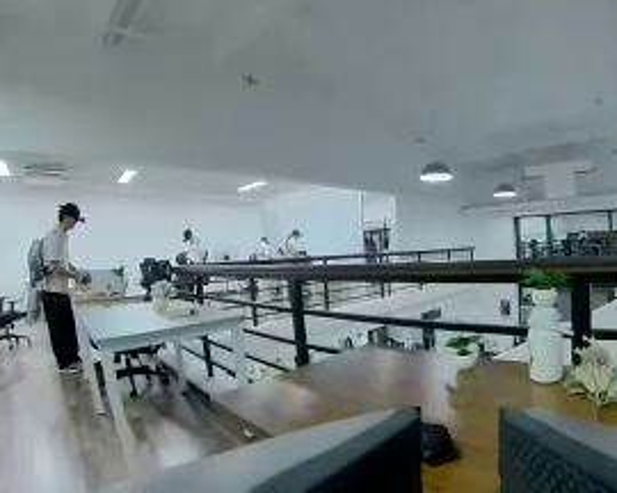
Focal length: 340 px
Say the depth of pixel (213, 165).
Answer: Approx. 4026 mm.
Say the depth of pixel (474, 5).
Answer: Approx. 2500 mm.
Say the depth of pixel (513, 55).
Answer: Approx. 2993 mm.
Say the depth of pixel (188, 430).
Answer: Approx. 2185 mm.
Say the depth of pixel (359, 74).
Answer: Approx. 3957 mm.
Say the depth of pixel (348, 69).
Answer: Approx. 3914 mm.
